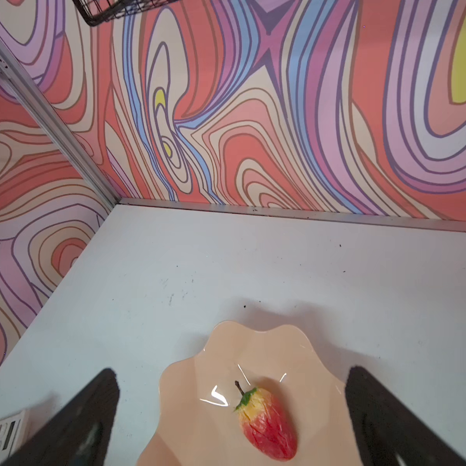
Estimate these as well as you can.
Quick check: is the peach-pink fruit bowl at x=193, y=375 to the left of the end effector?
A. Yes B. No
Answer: A.
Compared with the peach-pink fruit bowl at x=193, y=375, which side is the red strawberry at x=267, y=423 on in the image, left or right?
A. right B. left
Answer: A.
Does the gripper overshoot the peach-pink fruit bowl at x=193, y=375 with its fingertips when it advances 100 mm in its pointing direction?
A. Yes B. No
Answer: B.
